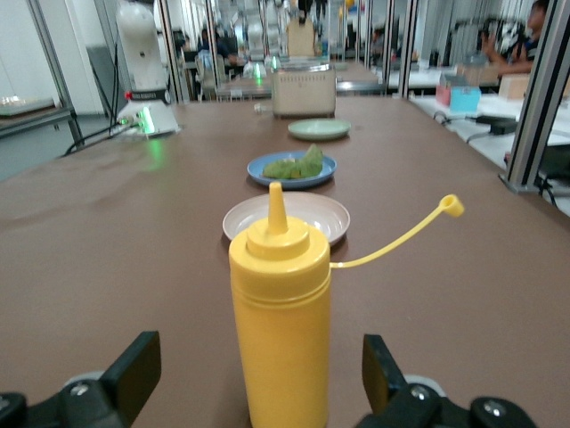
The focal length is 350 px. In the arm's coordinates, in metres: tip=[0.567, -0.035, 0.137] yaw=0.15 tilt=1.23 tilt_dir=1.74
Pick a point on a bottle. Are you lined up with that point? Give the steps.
Bottle: pixel (280, 258)
Where the gripper would land if lowered vertically: below the image
Gap right in the image ~ 0.009 m
Gap up in the image ~ 0.037 m
Image right, in the arm's axes = (cos(yaw), sin(yaw)) = (cos(0.15), sin(0.15)) = (0.989, 0.149)
Image up, in the arm's axes = (-sin(yaw), cos(yaw)) = (-0.149, 0.989)
Move = gap right * image right + gap up * image up = 0.009 * (0.989, 0.149) + 0.037 * (-0.149, 0.989) = (0.003, 0.038) m
New position = tip + move = (0.567, -0.035) + (0.003, 0.038) = (0.570, 0.003) m
Distance to move = sqrt(0.003**2 + 0.038**2) = 0.038 m
Lined up (within 0.02 m)? 0.038 >= 0.02, so no
